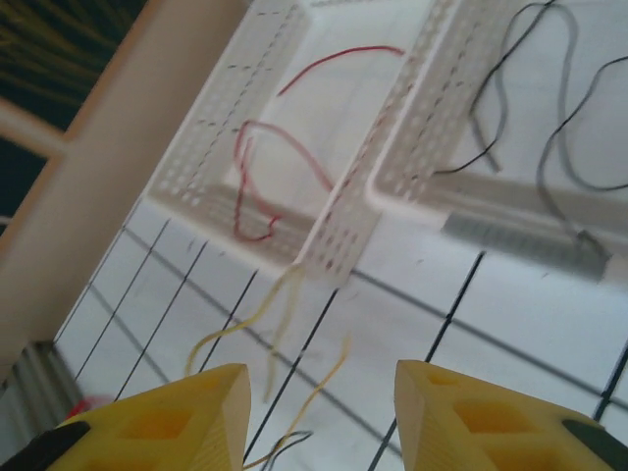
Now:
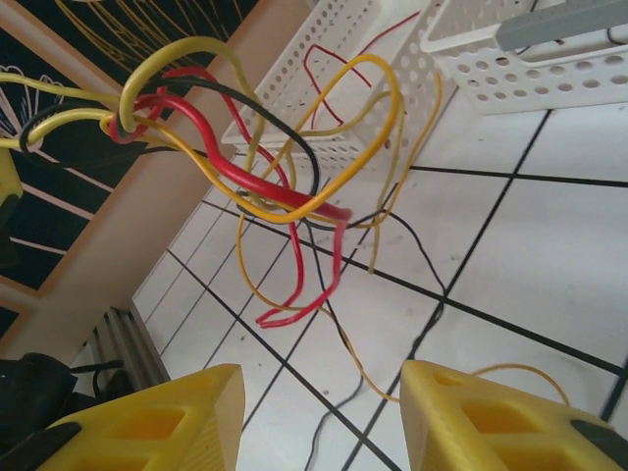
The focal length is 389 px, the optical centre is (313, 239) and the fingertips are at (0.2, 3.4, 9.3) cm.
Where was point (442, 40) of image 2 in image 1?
[386, 198]
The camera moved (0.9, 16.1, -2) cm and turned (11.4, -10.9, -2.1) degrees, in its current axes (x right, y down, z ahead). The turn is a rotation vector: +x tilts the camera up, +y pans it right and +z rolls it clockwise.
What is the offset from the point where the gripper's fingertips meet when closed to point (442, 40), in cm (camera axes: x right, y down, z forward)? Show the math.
Match in image 1: (386, 198)
Lens distortion: small
Without the rotation = (386, 198) rotated by (-11.4, 10.9, 2.1) degrees = (467, 280)
Disparity in y = 280 − 40 = 240 px
Pixels from centre = 280 − 239 = 41 px
Depth = (focal length × move down − pixels from centre × move ahead) / disparity = (389 × 16.1 − 41 × (-2)) / 240 = (6262.9 − (-82)) / 240 = 6344.9 / 240 = 26.4 cm
Right of the camera ≈ 8.8 cm
Down from the camera ≈ -13.7 cm
From the fingertips = (right, down, depth) − fingertips = (8.8, -13.7, 26.4) − (0.2, 3.4, 9.3) = (8.6, -17.1, 17.1) cm
If I closed now, would that point be between the fingertips? no
